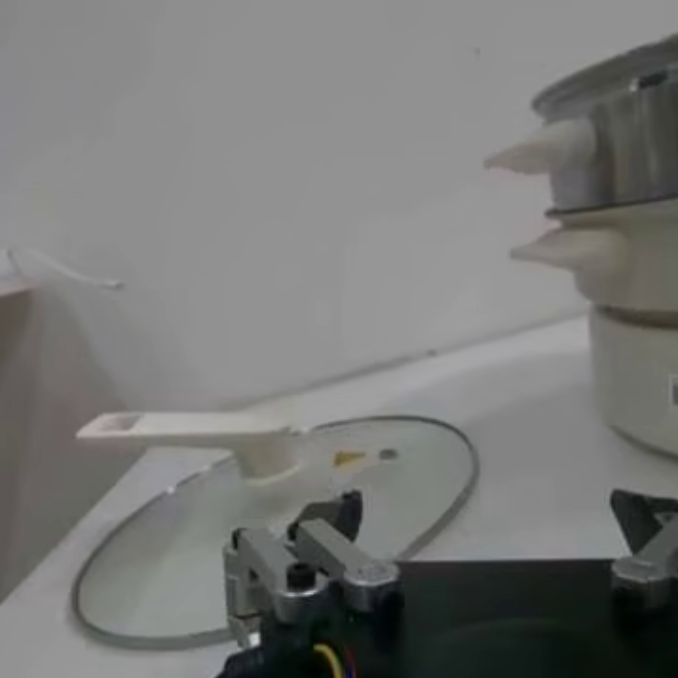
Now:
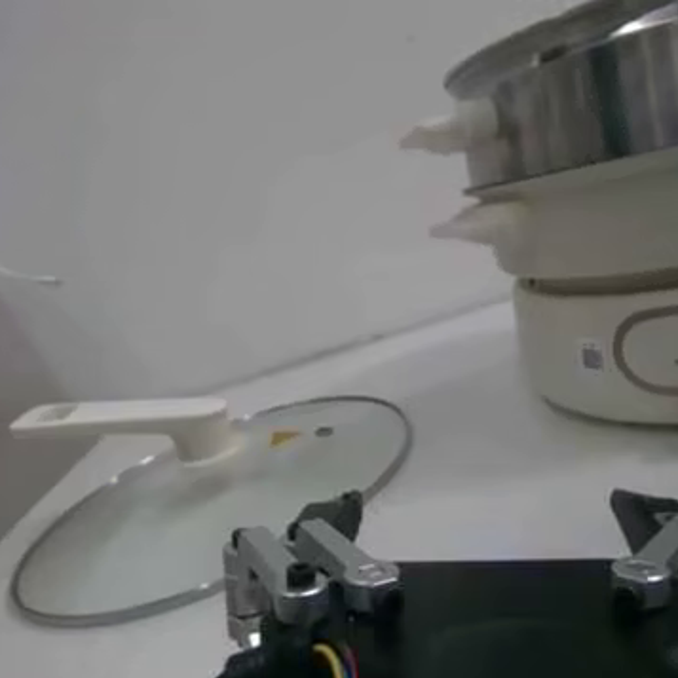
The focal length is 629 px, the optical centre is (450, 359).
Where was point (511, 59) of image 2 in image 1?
[608, 83]
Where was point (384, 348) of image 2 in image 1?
[440, 366]
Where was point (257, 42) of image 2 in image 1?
[327, 56]
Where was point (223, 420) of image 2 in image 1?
[284, 437]
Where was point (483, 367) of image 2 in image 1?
[547, 393]
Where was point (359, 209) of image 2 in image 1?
[420, 225]
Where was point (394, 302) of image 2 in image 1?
[450, 320]
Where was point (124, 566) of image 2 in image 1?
[185, 585]
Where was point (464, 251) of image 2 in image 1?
[524, 271]
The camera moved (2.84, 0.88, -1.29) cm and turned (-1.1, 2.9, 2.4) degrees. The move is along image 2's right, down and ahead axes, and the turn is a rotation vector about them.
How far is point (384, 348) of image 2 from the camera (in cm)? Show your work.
Match in image 1: (440, 366)
Lens distortion: small
Corrected for the turn = (440, 366) rotated by (1.1, -2.9, -2.4) degrees = (408, 355)
Shift in x = 408 - 384 = 24 px
Pixels from centre = 408 - 450 = -42 px
Depth = (focal length × move right - pixels from centre × move ahead) / shift = (629 × 2.84 - (-42) × (-1.29)) / 24 = (1786.36 - 54.18) / 24 = 1732.18 / 24 = 72.2 cm
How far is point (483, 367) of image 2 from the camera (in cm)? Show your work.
Match in image 1: (547, 393)
Lens distortion: small
Corrected for the turn = (547, 393) rotated by (1.1, -2.9, -2.4) degrees = (516, 377)
Shift in x = 516 - 483 = 33 px
Pixels from centre = 516 - 450 = 66 px
Depth = (focal length × move right - pixels from centre × move ahead) / shift = (629 × 2.84 - 66 × (-1.29)) / 33 = (1786.36 - (-85.14)) / 33 = 1871.5 / 33 = 56.7 cm
